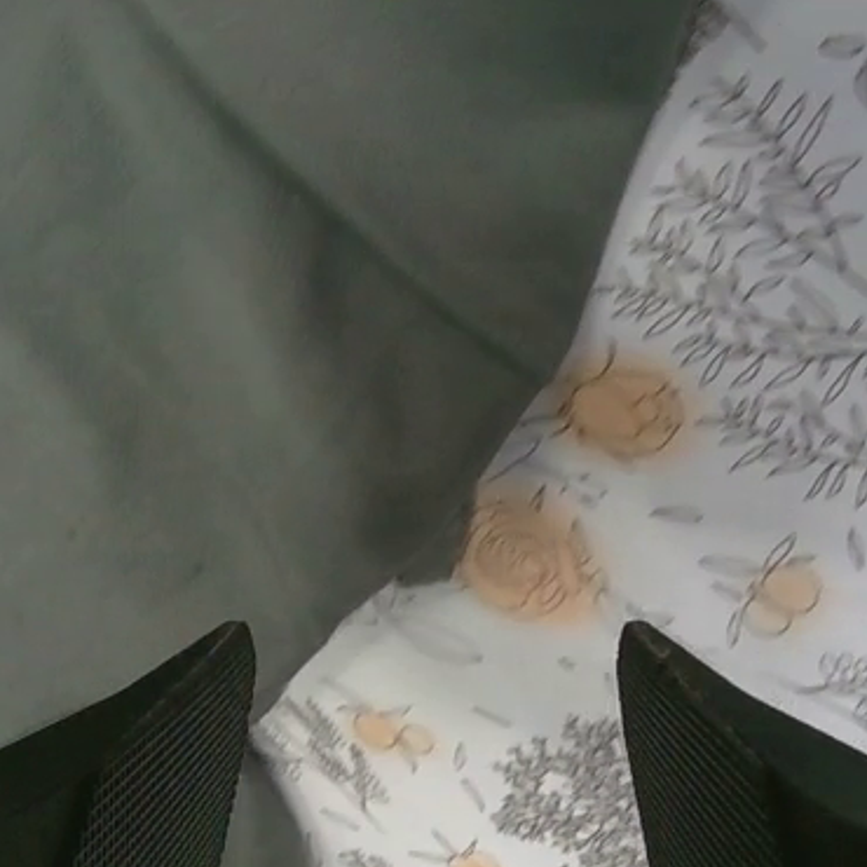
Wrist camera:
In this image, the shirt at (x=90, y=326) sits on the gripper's left.
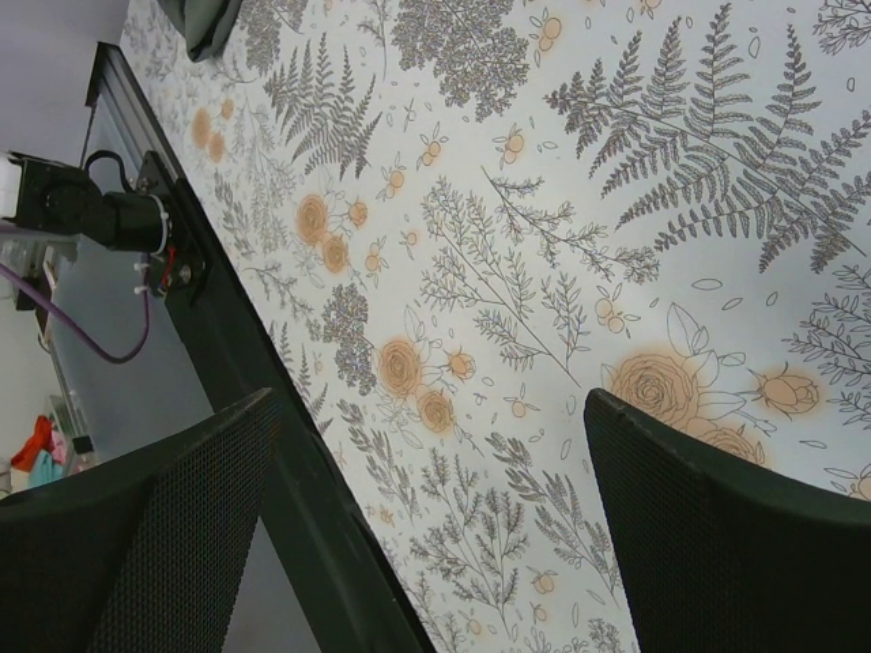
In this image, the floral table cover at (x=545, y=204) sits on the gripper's right.
